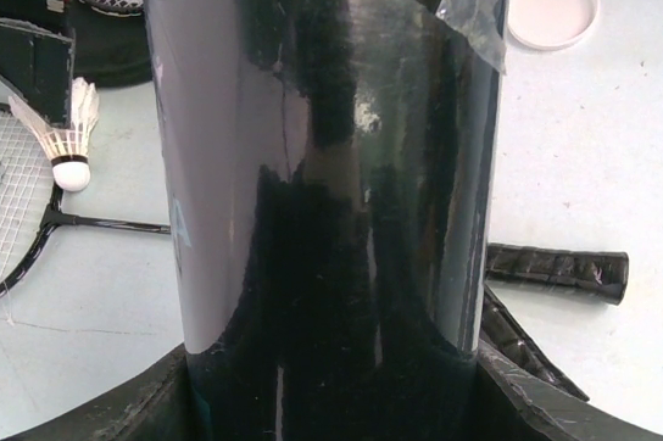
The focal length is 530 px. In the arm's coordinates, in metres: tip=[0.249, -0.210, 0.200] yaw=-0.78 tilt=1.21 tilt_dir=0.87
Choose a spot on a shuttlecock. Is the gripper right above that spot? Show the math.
Shuttlecock: pixel (65, 141)
Spot straight below the gripper: (337, 343)
Error right in the image ≈ -0.253 m
Error up in the image ≈ 0.203 m
Image right, in the arm's axes = (cos(yaw), sin(yaw)) = (cos(-0.78), sin(-0.78)) = (0.711, -0.703)
Image up, in the arm's axes = (-sin(yaw), cos(yaw)) = (0.703, 0.711)
Move = error right × image right + error up × image up = -0.253 × (0.711, -0.703) + 0.203 × (0.703, 0.711) = (-0.037, 0.322) m
Target = tip + move = (0.249, -0.210) + (-0.037, 0.322) = (0.212, 0.112) m
Distance to move = √((-0.037)² + 0.322²) = 0.324 m
Lined up (within 0.02 m)? 0.324 ≥ 0.02, so no
